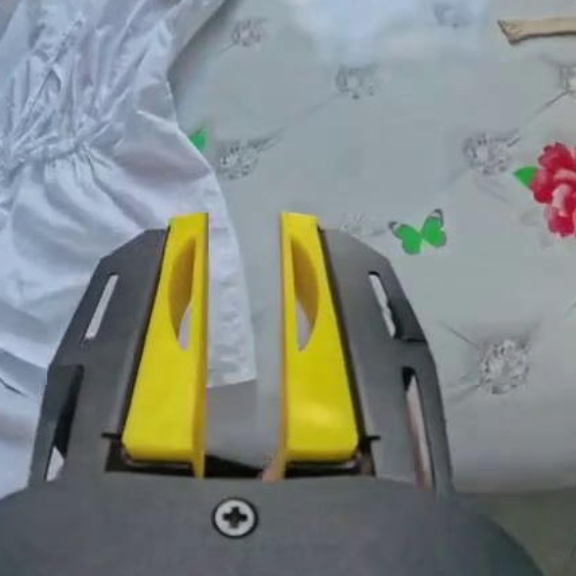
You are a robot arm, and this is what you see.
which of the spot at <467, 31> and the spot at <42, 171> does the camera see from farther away Farther: the spot at <42, 171>
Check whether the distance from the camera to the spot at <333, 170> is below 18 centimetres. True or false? False.
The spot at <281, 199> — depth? The spot at <281, 199> sits about 33.3 centimetres away.
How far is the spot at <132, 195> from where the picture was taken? It's 35.7 centimetres away.
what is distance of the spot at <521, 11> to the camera That's 30.6 centimetres.
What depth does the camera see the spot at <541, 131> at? The spot at <541, 131> sits about 29.4 centimetres away.
